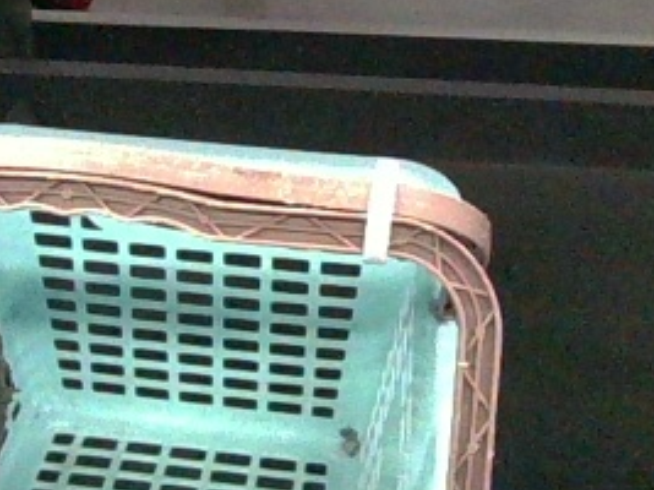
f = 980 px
the spot at (285, 295) depth from viewpoint: 56.0 cm
depth at the spot at (375, 393): 58.5 cm
basket pixel: (211, 312)
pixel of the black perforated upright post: Black perforated upright post not visible
